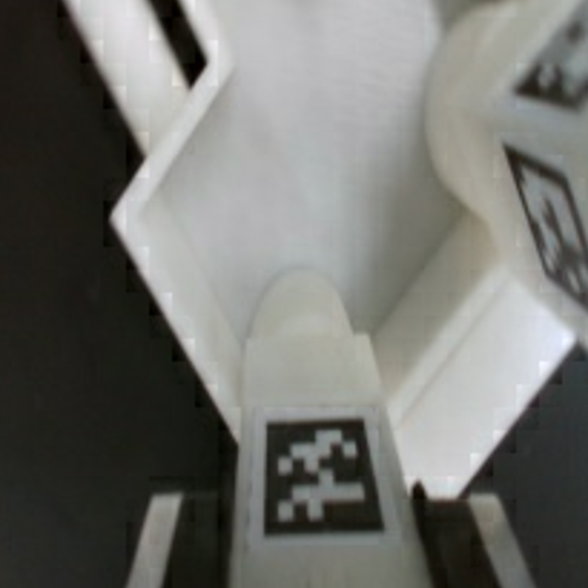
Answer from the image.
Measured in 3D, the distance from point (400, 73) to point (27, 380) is 127 millimetres.
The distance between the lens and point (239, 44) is 129 millimetres.
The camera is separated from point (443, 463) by 125 millimetres.
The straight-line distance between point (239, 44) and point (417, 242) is 64 millimetres.
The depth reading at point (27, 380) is 142 millimetres.
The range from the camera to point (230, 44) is 129 millimetres.
